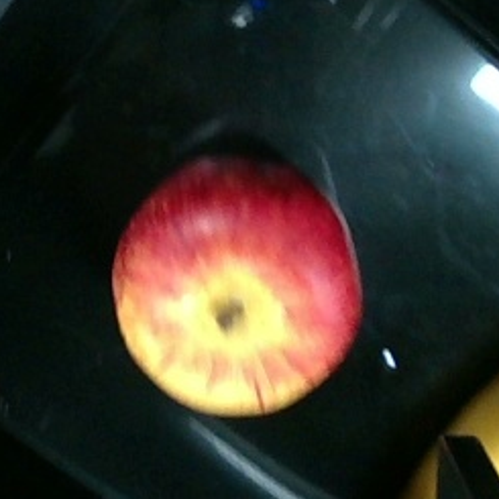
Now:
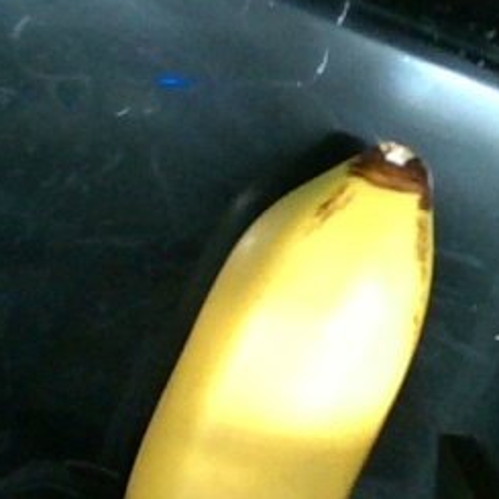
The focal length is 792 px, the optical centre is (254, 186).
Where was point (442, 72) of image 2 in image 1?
out of view
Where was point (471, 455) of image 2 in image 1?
on the gripper
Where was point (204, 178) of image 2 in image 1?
out of view
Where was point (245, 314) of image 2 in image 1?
out of view
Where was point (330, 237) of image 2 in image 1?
out of view
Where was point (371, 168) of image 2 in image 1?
out of view
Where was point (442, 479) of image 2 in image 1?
on the gripper
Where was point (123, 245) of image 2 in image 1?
out of view
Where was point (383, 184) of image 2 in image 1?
out of view
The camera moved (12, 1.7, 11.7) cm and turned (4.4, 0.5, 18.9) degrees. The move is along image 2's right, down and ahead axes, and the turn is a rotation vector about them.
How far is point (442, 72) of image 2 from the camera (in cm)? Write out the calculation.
Same point in image 1: out of view, so can't triangulate
Depth ≈ 15.2 cm
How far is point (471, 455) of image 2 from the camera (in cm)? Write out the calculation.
Same point in image 1: it moves with the camera, so can't triangulate
Depth ≈ 14.2 cm
